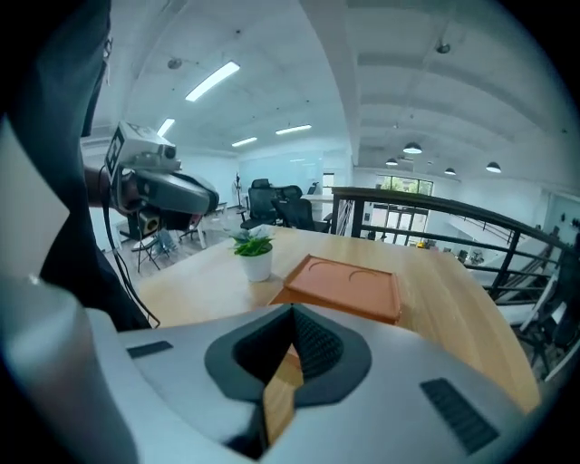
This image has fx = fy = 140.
depth of pixel [236, 165]
No need to be exact.
Approximately 5.9 metres

Looking at this photo, would you say pixel [382, 138] is nearer to the camera than pixel [208, 314]? True or false?
False

Can you tell if pixel [186, 257] is closer to the camera than pixel [342, 198]? True or false?
False

Check whether pixel [395, 125] lies at a greater depth than pixel [402, 302]. True or false?
True

How far is pixel [208, 314] from pixel [186, 257]? No need to be exact.
Approximately 2.5 metres

How distant is pixel [382, 138] from pixel [342, 198]? No need to be exact.
Approximately 5.6 metres

Find the distance between pixel [402, 302] and pixel [395, 125]. No need to be exact.
Approximately 5.5 metres

